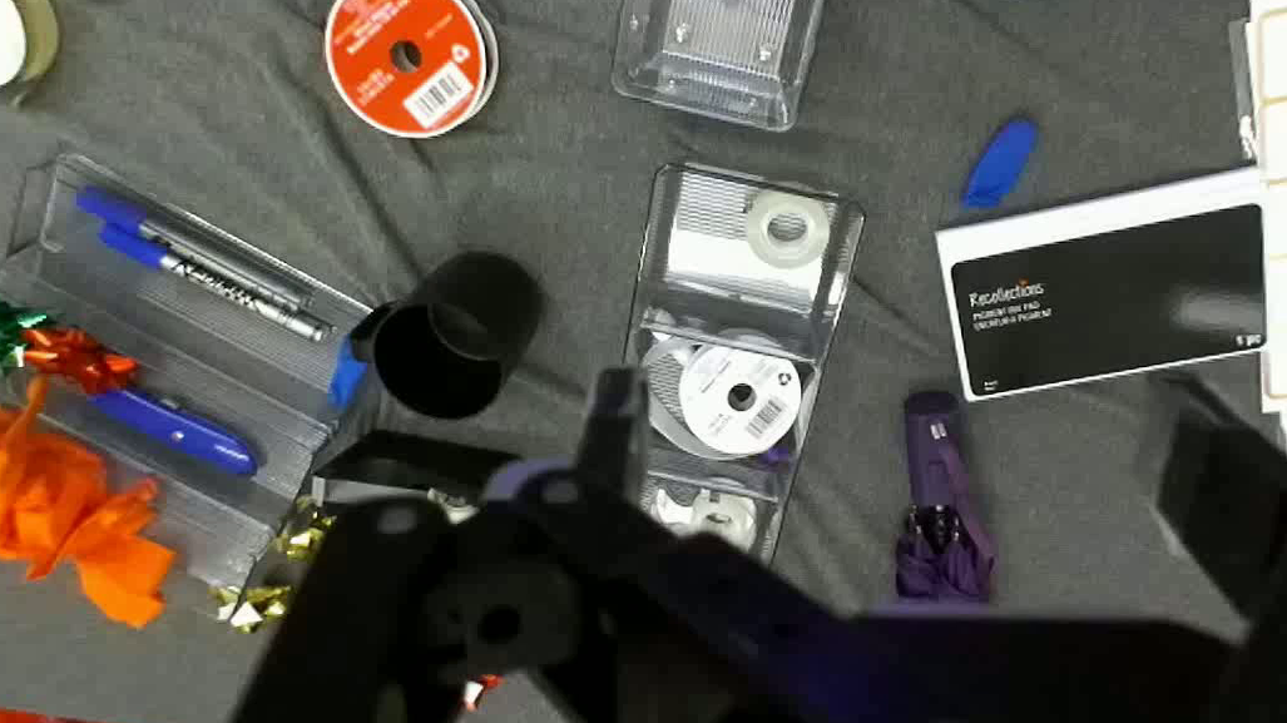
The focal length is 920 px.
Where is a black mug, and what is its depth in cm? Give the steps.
Position in the image: (441, 342)
Edge pixels: (393, 395), (521, 268)
Size in the image = √((521 - 393)² + (395 - 268)²) = 180 px
True size ≈ 11.6 cm
Depth = focal length · true size / size in the image = 920 · 11.6 / 180 = 59.3 cm
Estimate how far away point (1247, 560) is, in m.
0.130
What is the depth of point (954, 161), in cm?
58.6
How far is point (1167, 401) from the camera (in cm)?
15.5
